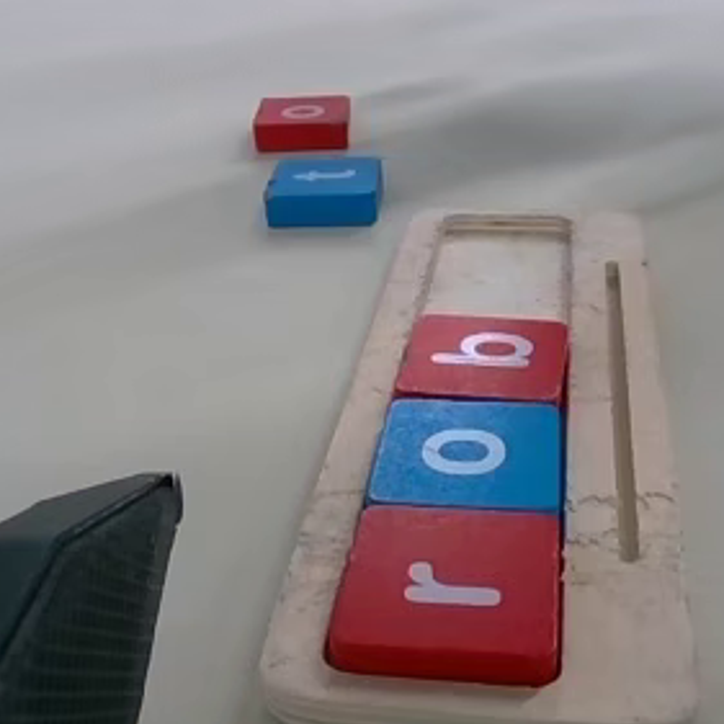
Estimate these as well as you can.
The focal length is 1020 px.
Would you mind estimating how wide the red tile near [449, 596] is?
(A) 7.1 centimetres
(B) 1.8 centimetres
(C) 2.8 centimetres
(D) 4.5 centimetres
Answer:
C
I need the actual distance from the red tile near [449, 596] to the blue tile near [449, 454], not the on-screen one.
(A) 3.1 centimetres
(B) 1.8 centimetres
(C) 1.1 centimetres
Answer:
A
